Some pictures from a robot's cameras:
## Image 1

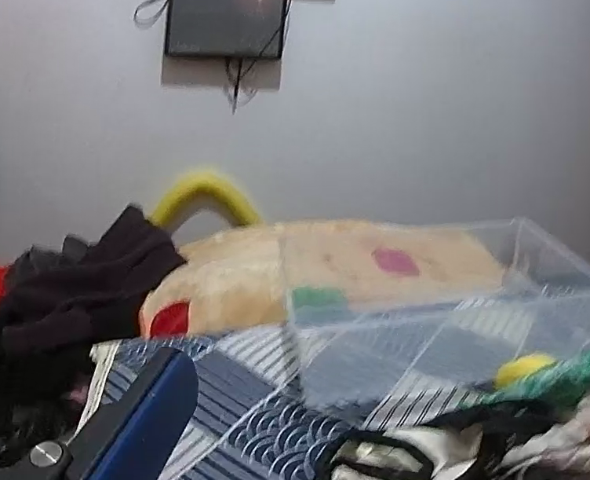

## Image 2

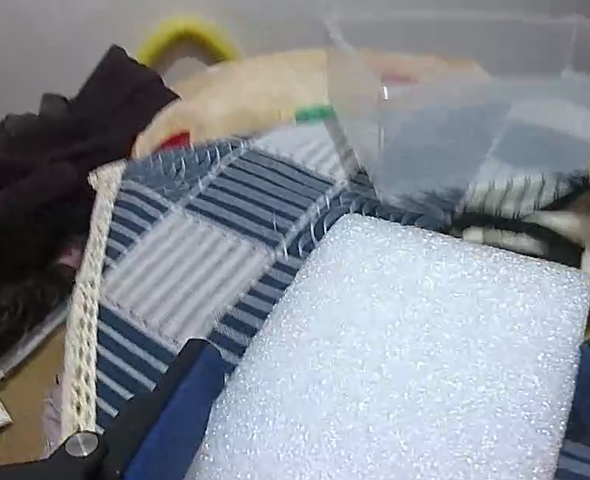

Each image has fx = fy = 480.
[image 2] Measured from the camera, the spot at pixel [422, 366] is 0.11 m away.
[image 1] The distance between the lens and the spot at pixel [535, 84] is 1.72 m.
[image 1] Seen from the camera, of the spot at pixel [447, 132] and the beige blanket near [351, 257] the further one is the spot at pixel [447, 132].
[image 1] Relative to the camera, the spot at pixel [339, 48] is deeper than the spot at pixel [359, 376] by 1.25 m.
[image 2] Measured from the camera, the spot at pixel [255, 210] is 0.28 m away.
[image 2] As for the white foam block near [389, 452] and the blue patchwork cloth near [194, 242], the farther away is the blue patchwork cloth.
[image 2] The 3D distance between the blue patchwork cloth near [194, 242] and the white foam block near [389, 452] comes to 0.19 m.
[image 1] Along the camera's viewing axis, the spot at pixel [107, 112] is 1.53 m out.
